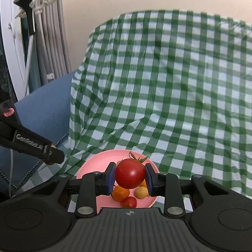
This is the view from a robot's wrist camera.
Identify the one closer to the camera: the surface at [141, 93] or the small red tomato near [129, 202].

Closer: the small red tomato near [129, 202]

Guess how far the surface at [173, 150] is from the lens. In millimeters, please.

Maybe 434 mm.

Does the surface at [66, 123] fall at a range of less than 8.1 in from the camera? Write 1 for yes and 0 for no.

0

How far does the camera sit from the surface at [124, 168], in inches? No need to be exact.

Depth: 5 in.

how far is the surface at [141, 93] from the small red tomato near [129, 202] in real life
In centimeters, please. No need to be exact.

Estimated: 42 cm.

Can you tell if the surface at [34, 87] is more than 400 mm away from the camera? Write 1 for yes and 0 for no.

1

